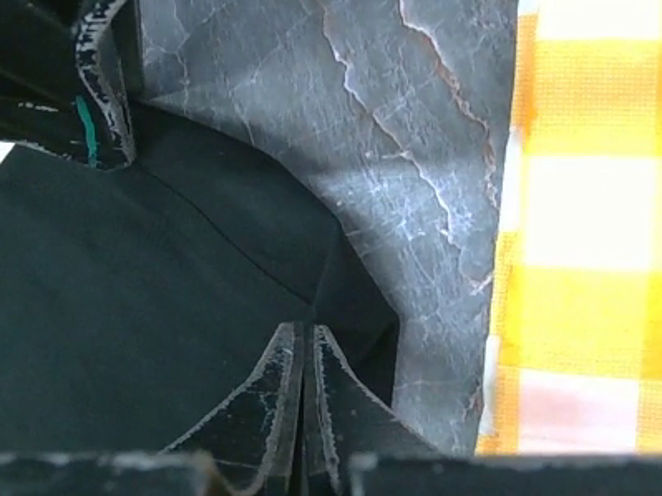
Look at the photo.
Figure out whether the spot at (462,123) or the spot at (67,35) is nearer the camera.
the spot at (67,35)

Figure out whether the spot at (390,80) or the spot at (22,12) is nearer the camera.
the spot at (22,12)

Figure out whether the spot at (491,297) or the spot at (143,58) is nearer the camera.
the spot at (491,297)

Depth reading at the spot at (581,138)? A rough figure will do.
about 148 mm

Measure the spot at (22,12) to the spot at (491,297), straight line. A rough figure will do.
about 121 mm

